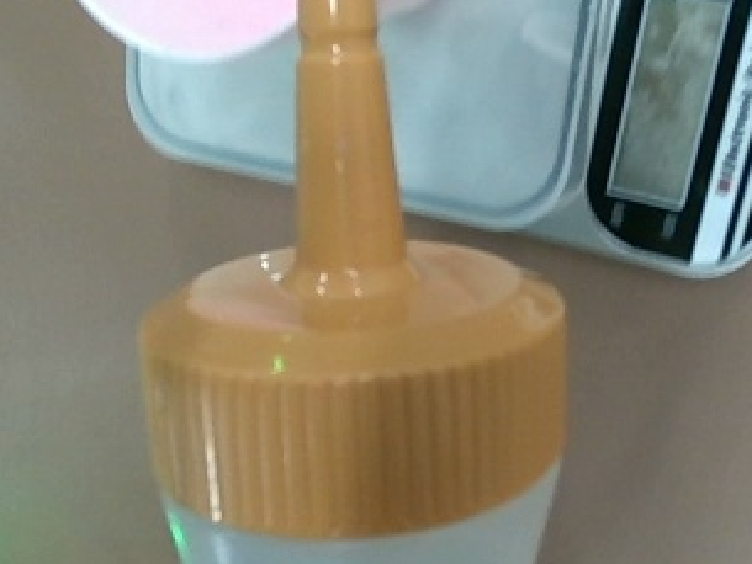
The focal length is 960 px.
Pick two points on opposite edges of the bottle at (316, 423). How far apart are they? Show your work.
Real size ≈ 4.7 cm
Edge pixels: (149, 423), (565, 423)
Size in the image = 565 - 149 = 416 px
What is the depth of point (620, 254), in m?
0.27
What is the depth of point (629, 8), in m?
0.25
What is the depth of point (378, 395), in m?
0.09
